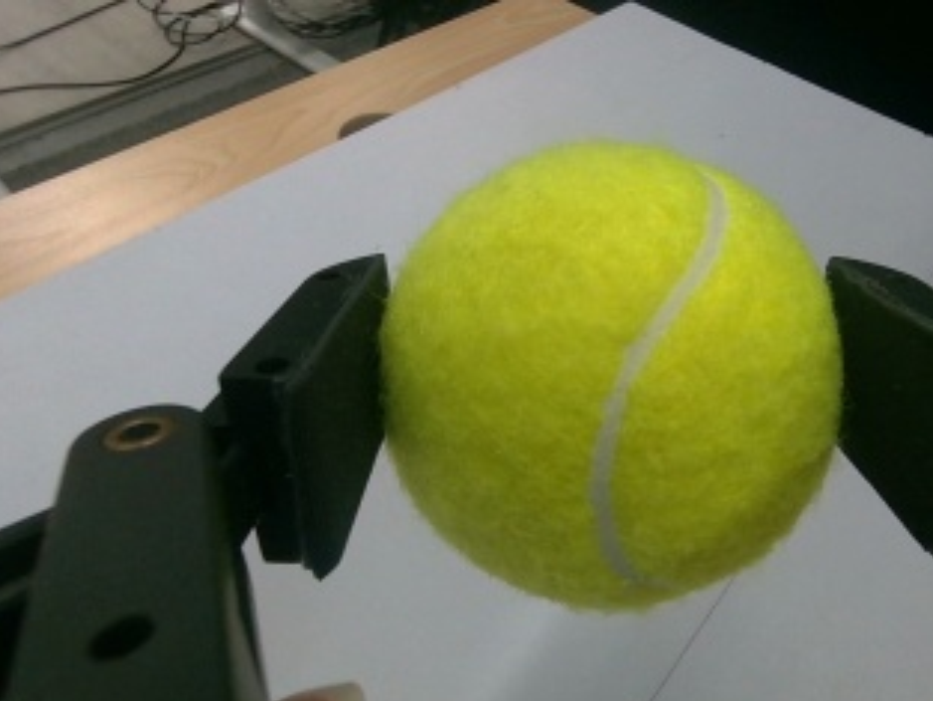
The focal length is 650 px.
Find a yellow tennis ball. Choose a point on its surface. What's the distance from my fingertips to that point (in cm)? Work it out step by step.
Where the fingertips would meet: at (591, 329), depth ≈ 10.8 cm
Yellow tennis ball: at (612, 371), depth ≈ 7.8 cm
Forward = object depth − fingertip depth = 7.8 − 10.8 = -3.0 cm
Right of the fingertips ≈ 0.1 cm
Down from the fingertips ≈ 0.6 cm
Straight-line distance = √(forward² + right² + down²) = √((-3.0)² + 0.1² + 0.6²) = 3.1 cm
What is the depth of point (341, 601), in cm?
20.8
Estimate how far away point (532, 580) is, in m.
0.09
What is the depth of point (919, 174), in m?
0.41
